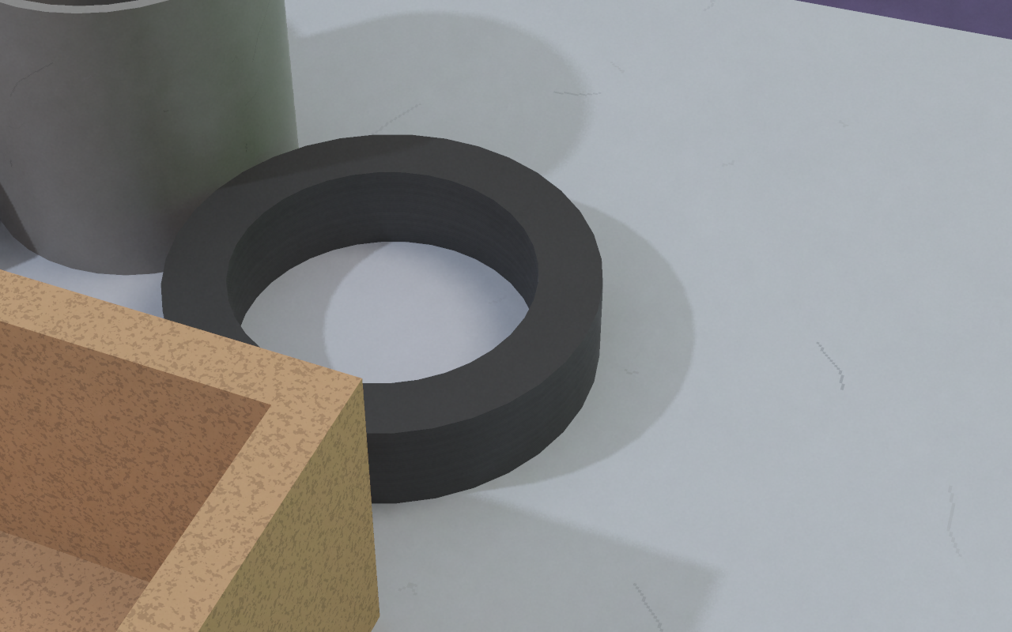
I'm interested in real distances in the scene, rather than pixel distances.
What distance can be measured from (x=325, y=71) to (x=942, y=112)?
0.591 ft

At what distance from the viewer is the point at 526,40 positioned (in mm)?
574

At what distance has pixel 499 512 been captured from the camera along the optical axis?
440 mm

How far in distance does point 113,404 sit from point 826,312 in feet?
0.636

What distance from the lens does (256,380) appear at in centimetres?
36.6

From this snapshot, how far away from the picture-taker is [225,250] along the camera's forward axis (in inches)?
18.48

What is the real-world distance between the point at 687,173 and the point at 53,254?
0.173m

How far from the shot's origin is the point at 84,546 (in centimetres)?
42.2

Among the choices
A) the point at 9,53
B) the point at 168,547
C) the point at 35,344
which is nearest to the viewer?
the point at 35,344

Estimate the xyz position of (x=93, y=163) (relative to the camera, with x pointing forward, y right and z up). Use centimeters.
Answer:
(47.2, -10.2, 3.8)

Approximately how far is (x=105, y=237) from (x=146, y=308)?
0.069ft

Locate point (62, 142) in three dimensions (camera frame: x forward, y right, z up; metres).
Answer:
(0.469, -0.109, 0.043)

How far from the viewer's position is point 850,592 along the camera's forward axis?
1.390ft

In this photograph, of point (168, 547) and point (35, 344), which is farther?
point (168, 547)

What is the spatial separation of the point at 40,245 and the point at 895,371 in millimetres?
223

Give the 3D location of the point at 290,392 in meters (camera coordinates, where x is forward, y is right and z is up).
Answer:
(0.364, -0.041, -0.015)

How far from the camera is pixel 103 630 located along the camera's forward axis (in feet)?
1.352

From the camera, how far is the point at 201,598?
1.078 ft

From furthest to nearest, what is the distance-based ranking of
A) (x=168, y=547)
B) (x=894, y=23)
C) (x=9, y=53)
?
1. (x=894, y=23)
2. (x=9, y=53)
3. (x=168, y=547)

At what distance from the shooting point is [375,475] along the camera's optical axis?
0.435m

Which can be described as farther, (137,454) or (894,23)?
(894,23)

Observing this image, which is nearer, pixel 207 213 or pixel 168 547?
pixel 168 547

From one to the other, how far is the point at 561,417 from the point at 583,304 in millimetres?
28
